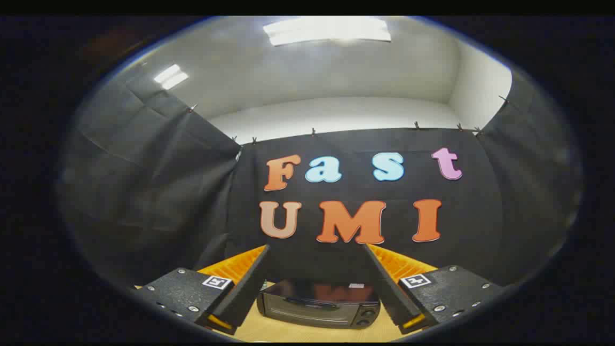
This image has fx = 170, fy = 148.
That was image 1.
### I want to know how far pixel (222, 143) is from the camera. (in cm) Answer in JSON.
{"value_cm": 117.5}

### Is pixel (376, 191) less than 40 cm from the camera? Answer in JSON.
{"value": false}

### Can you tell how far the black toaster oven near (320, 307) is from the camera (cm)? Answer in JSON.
{"value_cm": 40.2}

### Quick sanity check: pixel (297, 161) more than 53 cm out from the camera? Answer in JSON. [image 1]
{"value": true}

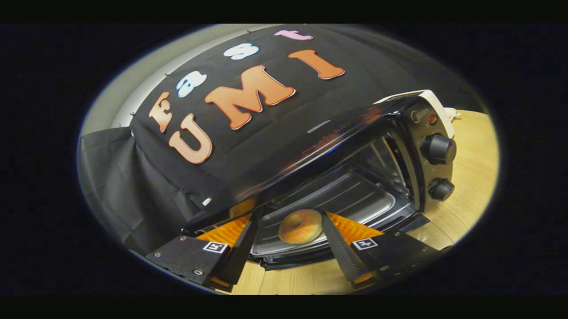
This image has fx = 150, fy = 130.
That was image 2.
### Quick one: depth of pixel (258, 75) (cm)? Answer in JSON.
{"value_cm": 51.8}

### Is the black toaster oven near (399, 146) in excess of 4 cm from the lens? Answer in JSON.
{"value": true}

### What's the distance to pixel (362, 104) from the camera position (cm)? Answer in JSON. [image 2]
{"value_cm": 55.1}

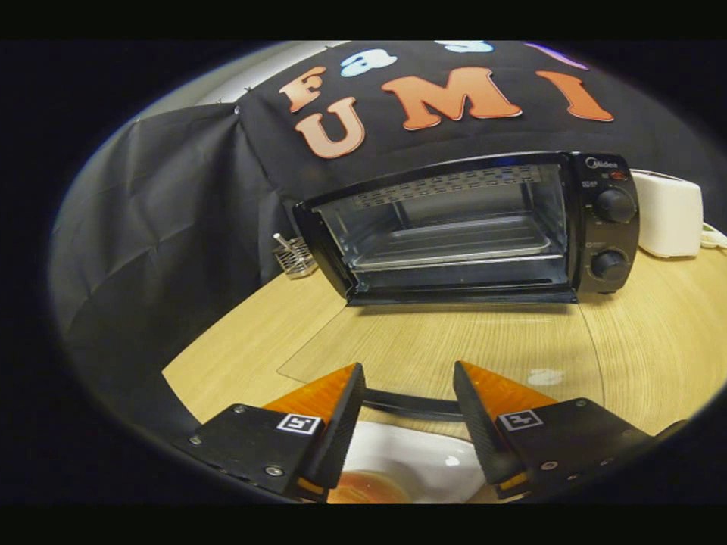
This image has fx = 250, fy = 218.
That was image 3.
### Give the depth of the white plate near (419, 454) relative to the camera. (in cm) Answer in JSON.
{"value_cm": 12.5}

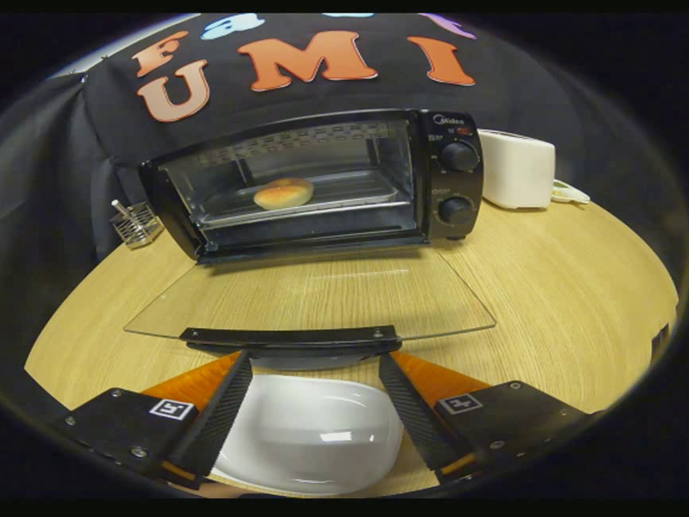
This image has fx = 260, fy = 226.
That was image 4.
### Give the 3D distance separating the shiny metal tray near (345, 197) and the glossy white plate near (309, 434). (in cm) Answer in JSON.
{"value_cm": 25.5}

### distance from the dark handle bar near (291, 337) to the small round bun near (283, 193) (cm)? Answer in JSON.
{"value_cm": 18.2}

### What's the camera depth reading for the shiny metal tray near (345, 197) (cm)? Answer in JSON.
{"value_cm": 27.2}

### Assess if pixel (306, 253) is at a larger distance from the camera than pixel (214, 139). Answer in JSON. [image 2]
{"value": false}

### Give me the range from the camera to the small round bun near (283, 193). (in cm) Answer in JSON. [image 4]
{"value_cm": 27.7}

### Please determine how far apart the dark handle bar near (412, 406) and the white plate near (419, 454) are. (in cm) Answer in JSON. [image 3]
{"value_cm": 4.5}

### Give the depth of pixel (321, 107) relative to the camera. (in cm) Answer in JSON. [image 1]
{"value_cm": 213.7}

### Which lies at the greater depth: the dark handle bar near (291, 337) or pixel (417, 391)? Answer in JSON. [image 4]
{"value": "dark handle bar near (291, 337)"}

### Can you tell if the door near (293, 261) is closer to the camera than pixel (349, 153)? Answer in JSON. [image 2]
{"value": false}

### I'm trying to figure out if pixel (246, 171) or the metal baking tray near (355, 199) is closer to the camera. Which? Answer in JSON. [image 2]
{"value": "metal baking tray near (355, 199)"}

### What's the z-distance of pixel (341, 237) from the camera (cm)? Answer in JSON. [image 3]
{"value_cm": 33.3}

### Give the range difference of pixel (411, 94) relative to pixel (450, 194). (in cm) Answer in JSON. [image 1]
{"value_cm": 120.9}

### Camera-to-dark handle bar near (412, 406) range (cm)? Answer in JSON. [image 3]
{"value_cm": 15.7}

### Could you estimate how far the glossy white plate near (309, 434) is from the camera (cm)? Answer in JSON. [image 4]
{"value_cm": 14.1}

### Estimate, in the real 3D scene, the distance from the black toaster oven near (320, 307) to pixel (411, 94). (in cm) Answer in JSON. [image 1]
{"value_cm": 273.0}

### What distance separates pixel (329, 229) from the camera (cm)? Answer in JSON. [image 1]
{"value_cm": 87.0}

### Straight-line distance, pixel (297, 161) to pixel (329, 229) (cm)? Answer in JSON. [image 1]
{"value_cm": 51.5}

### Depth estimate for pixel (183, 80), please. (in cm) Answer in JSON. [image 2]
{"value_cm": 50.8}

